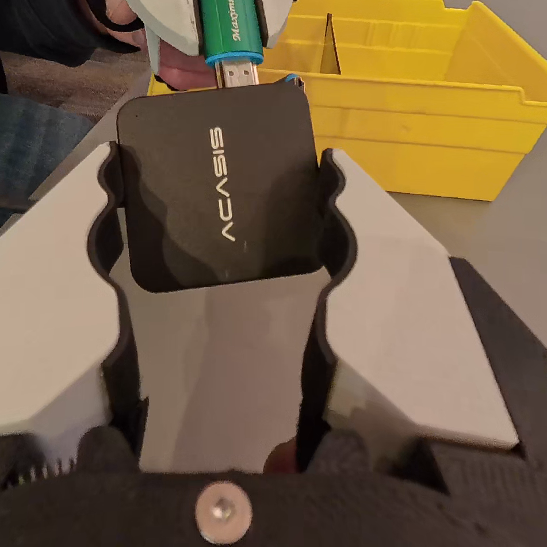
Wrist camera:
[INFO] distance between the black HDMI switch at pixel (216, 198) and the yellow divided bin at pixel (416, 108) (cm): 23
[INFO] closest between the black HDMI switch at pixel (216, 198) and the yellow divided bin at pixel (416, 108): black HDMI switch
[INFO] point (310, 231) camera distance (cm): 14
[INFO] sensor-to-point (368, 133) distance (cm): 34
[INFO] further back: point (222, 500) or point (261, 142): point (261, 142)
